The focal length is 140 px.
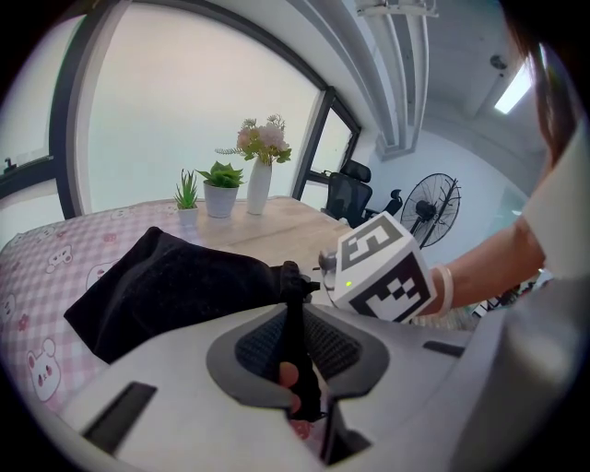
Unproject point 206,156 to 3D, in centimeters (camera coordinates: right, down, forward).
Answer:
(-54.4, -48.8, 70.7)

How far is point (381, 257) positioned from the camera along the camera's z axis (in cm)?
7.9

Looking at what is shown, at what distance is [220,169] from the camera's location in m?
0.375

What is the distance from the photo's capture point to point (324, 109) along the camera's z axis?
3.356 feet

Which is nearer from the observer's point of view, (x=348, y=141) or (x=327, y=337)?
(x=327, y=337)

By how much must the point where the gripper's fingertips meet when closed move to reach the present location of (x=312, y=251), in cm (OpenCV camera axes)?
(4.5, -0.8, 28.2)

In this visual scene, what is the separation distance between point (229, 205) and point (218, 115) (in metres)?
0.706

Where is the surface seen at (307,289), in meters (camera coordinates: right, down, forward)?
(0.015, 0.064, 0.156)

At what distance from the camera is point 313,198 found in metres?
1.758

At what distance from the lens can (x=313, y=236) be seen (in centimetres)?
48.2

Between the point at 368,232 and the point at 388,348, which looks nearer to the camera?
the point at 388,348

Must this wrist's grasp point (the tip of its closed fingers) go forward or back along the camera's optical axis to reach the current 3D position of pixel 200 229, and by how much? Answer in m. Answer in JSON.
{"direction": "forward", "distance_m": 0.212}

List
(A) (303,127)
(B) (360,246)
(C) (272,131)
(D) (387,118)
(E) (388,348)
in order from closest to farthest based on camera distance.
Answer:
(E) (388,348) → (B) (360,246) → (C) (272,131) → (A) (303,127) → (D) (387,118)

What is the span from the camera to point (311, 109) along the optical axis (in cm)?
102.8

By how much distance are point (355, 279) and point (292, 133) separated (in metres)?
1.345

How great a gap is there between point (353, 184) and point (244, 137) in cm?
131.2

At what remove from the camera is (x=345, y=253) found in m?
0.120

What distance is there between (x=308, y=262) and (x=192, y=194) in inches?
13.36

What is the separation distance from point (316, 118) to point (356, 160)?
3.231ft

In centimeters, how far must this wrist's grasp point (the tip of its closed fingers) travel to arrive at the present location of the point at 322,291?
3.6

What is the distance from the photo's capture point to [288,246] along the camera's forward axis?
0.376 m

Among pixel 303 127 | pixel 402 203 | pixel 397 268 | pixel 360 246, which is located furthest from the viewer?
pixel 402 203

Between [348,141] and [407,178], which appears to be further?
[407,178]

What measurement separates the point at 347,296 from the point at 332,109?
1743 millimetres

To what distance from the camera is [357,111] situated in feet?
3.923

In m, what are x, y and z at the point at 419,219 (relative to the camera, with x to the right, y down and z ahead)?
(1.313, -0.162, 1.164)

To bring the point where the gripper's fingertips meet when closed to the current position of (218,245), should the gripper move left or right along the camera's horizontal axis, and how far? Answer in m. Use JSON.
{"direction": "left", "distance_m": 0.180}
